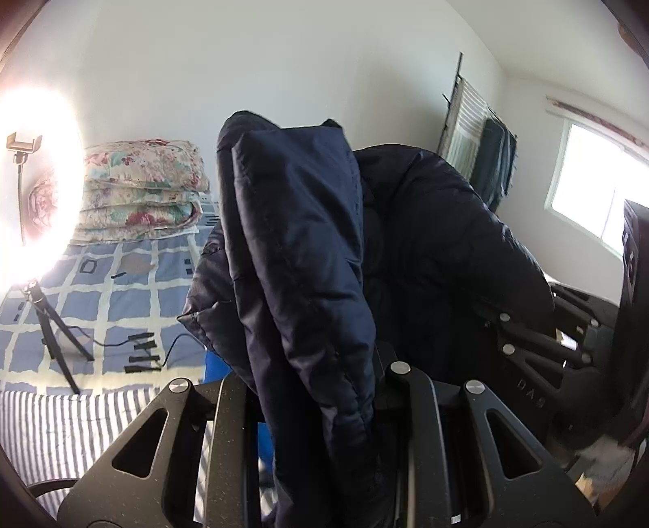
Looking at point column 341, row 73 and the dark navy padded jacket located at column 301, row 252, what sits nearer the lens is the dark navy padded jacket located at column 301, row 252.
Looking through the camera, the blue checked cover located at column 121, row 293 is about 51cm away.
The distance between the camera and point column 298, row 345 comes out to 6cm.
The z-distance from the camera to the folded floral quilt located at column 142, row 190 is 65cm.
A straight line from the dark navy padded jacket located at column 301, row 252 to the blue checked cover located at column 121, row 293 would be 70cm long.
Along the camera's viewing axis, point column 179, row 357 is 42cm out.
